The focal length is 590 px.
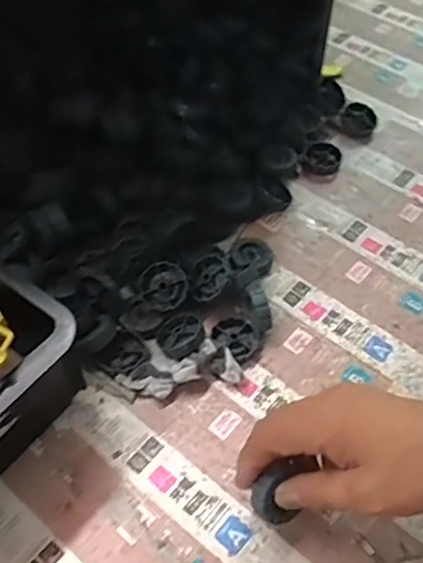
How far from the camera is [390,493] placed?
1.038 ft

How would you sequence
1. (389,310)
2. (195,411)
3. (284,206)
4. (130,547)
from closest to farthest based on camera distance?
(130,547), (195,411), (389,310), (284,206)

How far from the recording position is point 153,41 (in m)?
0.558

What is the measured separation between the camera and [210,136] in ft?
1.824

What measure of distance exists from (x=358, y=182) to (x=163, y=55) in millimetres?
225

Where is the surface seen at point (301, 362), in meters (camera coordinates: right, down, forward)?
(0.073, 0.066, 0.472)

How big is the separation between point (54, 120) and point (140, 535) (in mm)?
368

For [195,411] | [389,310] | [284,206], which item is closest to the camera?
[195,411]

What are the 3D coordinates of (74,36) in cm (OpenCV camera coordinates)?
(-12.4, -22.3, 54.5)

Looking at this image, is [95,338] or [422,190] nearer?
[95,338]

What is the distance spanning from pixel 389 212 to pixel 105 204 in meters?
0.269

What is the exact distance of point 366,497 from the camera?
0.321m

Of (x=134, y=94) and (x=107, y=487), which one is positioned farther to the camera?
(x=134, y=94)

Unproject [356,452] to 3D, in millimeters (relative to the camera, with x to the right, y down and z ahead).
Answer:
(82, 97, 328)

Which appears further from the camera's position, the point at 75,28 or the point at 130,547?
the point at 75,28

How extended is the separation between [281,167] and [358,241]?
104 mm

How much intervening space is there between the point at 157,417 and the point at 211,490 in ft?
0.229

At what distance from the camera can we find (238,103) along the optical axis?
1.877 ft

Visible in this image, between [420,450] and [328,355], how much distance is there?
16.6 centimetres

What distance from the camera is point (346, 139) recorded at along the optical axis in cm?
62.1

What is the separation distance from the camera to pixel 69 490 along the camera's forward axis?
0.410 metres

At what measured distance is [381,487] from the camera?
0.318 meters

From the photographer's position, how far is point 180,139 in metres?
0.553
